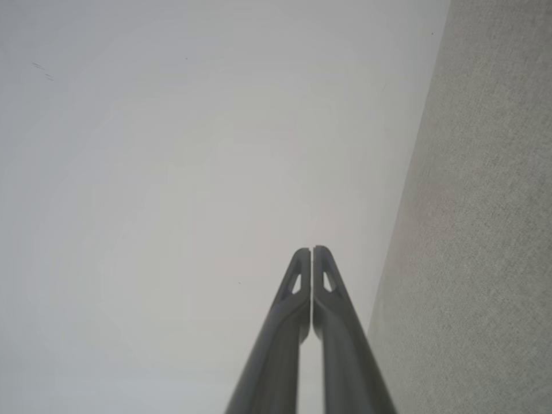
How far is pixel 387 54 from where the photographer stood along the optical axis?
1.470ft

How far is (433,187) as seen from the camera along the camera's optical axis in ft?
0.942

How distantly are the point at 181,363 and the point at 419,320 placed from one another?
661 millimetres

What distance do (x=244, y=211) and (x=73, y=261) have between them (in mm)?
381

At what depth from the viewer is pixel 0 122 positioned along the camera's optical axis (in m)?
0.521

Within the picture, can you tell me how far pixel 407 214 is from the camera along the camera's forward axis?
371 millimetres

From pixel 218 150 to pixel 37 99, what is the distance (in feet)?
0.997

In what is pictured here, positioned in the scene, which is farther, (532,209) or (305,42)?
(305,42)

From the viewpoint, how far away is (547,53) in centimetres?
14.3

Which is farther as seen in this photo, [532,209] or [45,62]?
[45,62]

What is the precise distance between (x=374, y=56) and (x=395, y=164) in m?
0.194

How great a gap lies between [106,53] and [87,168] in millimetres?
205

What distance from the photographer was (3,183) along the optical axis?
1.856 feet

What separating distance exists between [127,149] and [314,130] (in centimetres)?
33.4

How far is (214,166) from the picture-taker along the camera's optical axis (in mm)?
539

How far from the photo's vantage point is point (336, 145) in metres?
0.511

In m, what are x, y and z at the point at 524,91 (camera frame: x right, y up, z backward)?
(0.157, 0.073, -0.159)

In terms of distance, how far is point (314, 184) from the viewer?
1.786 ft

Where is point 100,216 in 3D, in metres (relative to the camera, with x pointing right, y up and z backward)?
(-0.339, -0.019, -0.587)

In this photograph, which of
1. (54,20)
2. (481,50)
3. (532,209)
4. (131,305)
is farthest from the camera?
(131,305)

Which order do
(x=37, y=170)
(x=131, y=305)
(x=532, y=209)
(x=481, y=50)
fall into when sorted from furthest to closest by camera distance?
(x=131, y=305)
(x=37, y=170)
(x=481, y=50)
(x=532, y=209)

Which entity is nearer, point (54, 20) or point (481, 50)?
point (481, 50)

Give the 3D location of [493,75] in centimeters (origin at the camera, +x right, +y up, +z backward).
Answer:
(16.3, 10.0, -19.3)
